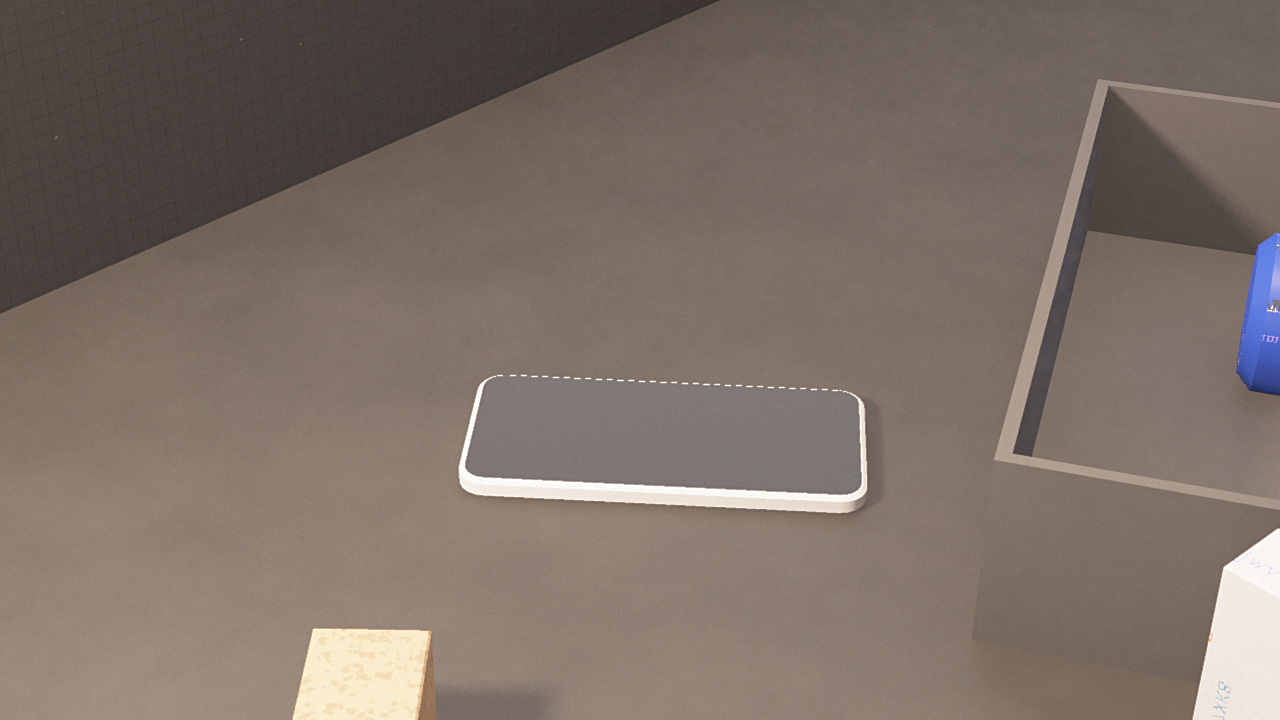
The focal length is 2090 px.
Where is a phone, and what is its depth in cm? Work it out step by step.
Location: (666, 444)
Edge pixels: (467, 433), (865, 453)
Size in pixels = √((865 - 467)² + (453 - 433)²) = 399 px
Physical size ≈ 15.1 cm
Depth = focal length × physical size / size in pixels = 2090 × 15.1 / 399 = 79.1 cm
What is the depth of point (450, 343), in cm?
86.8
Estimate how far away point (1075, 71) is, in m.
1.10
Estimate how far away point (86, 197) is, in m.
1.04
